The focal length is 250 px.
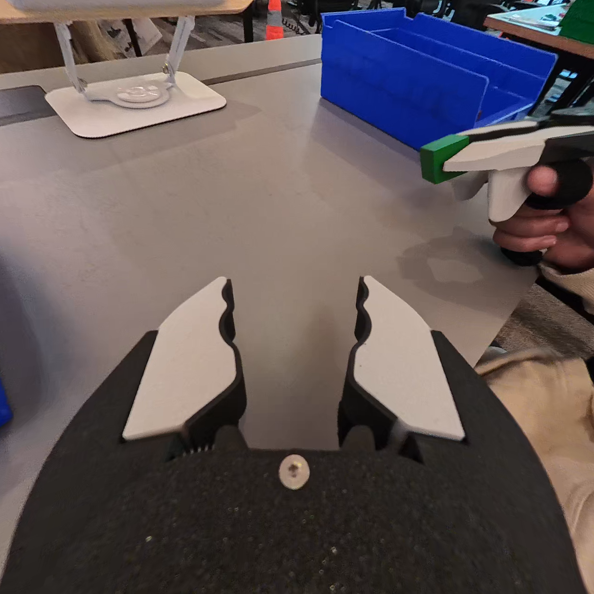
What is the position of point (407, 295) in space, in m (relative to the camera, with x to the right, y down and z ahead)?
(0.103, -0.001, 0.234)

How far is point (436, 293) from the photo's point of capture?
0.24m

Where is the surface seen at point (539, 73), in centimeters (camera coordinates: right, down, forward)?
(36.3, -33.4, 37.5)

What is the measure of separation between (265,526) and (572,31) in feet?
6.22

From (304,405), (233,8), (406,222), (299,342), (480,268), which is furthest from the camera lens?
(233,8)

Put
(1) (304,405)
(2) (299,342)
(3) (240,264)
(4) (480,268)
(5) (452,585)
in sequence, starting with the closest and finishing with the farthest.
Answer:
(5) (452,585), (1) (304,405), (2) (299,342), (3) (240,264), (4) (480,268)

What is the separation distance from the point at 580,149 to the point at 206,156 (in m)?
0.36

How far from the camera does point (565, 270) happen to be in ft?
0.83

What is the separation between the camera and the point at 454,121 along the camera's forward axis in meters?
0.32

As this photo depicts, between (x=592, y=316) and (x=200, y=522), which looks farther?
(x=592, y=316)

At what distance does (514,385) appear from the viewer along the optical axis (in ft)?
0.90

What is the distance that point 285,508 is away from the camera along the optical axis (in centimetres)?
4.4

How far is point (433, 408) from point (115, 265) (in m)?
0.26

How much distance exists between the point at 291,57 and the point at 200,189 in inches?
20.17

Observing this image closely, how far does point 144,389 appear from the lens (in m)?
0.07

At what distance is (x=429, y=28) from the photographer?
1.458ft

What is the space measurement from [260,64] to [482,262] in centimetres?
59.4

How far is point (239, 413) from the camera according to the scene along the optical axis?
7.7 cm

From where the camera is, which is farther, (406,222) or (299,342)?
(406,222)

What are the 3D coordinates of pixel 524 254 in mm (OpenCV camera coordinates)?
(226, -43, 250)

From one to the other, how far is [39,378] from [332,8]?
3351mm

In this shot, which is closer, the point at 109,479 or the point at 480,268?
the point at 109,479

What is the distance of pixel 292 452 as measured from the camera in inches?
2.06
